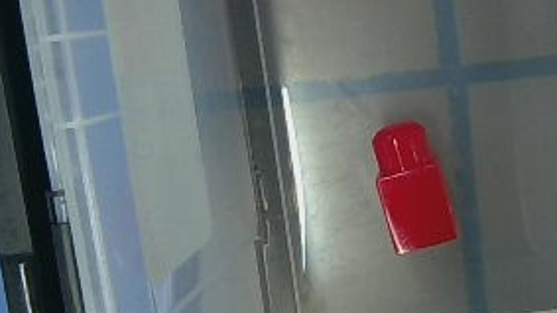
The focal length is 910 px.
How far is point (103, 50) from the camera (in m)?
0.30
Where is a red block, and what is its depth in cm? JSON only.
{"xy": [414, 197], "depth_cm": 41.7}
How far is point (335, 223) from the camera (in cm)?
45.6
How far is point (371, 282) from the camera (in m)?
0.46
